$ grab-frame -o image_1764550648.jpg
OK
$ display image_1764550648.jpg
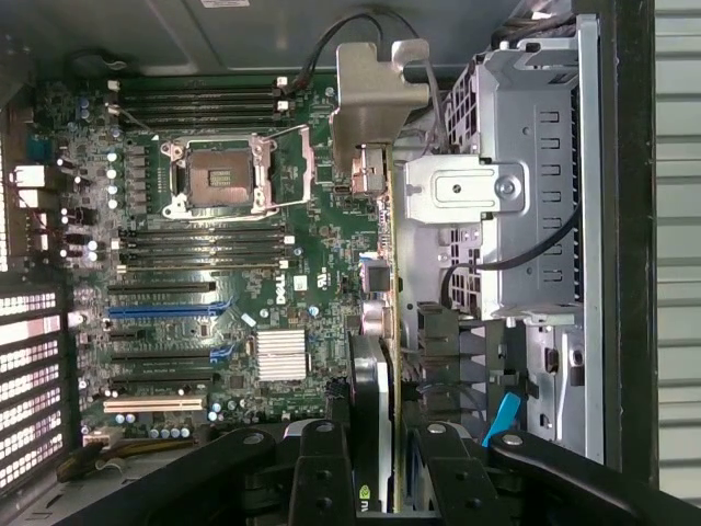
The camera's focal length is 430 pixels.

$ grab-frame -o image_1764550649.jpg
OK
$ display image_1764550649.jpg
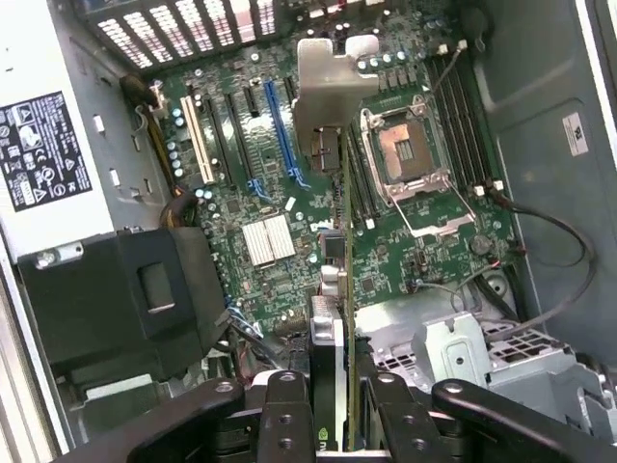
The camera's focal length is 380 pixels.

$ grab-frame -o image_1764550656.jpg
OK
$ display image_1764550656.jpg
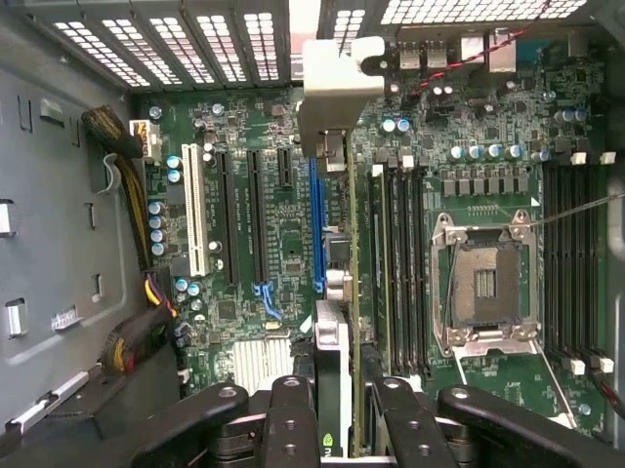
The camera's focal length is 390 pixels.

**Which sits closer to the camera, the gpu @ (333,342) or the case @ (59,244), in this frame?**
the gpu

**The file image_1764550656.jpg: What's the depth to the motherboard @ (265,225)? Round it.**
0.26 m

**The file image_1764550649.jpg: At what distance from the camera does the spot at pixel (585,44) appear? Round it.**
0.25 m

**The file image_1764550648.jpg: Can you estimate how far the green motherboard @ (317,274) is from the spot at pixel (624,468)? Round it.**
0.26 m

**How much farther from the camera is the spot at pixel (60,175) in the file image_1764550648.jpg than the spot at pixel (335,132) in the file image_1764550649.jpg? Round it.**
0.23 m

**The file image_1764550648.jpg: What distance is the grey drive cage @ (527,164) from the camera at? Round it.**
0.31 m

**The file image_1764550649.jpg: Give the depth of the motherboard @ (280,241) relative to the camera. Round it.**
0.38 m

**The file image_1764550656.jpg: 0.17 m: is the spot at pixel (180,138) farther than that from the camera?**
yes

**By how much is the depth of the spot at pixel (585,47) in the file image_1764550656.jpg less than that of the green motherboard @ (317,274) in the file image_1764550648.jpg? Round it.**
0.15 m

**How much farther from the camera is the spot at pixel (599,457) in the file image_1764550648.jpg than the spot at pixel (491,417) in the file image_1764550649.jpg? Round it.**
0.16 m

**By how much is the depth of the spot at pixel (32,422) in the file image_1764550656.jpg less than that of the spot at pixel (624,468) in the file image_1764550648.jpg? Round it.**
0.10 m

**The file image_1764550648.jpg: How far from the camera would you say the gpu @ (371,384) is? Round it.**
0.13 m

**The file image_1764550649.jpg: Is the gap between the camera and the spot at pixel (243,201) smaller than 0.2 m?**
no

